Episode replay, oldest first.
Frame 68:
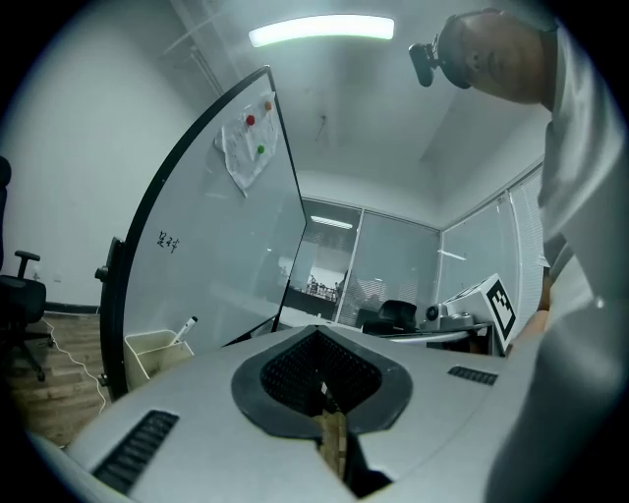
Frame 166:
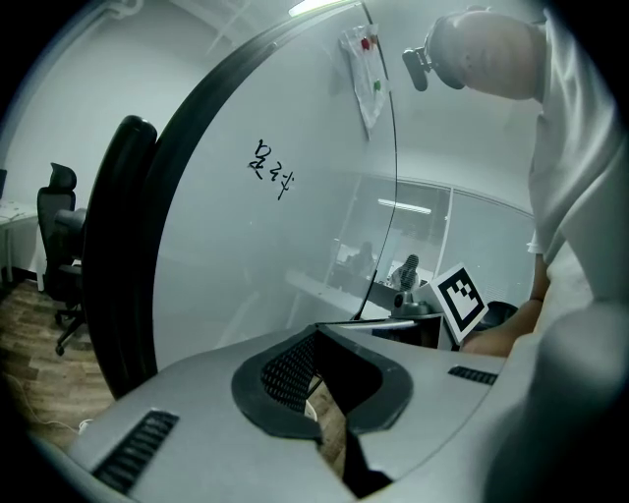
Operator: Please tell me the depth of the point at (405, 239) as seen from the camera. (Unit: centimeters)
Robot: about 159.1 centimeters
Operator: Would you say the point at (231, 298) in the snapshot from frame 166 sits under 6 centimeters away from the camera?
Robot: no
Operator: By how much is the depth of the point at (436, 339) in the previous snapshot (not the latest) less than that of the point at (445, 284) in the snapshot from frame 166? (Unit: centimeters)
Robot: 3.4 centimeters
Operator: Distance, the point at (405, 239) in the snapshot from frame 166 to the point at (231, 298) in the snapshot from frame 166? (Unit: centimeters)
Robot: about 188.6 centimeters
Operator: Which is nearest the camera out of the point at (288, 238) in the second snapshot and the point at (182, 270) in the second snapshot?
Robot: the point at (182, 270) in the second snapshot
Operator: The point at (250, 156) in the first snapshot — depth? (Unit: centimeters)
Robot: about 37.5 centimeters
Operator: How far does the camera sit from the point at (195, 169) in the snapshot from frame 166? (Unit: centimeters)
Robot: about 6.4 centimeters
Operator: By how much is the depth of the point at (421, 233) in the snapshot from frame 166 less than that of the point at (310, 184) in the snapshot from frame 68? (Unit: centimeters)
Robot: 73.3 centimeters
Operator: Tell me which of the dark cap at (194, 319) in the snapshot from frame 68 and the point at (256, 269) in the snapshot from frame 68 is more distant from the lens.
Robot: the point at (256, 269) in the snapshot from frame 68
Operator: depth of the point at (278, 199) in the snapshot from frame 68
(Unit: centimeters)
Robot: about 67.2 centimeters
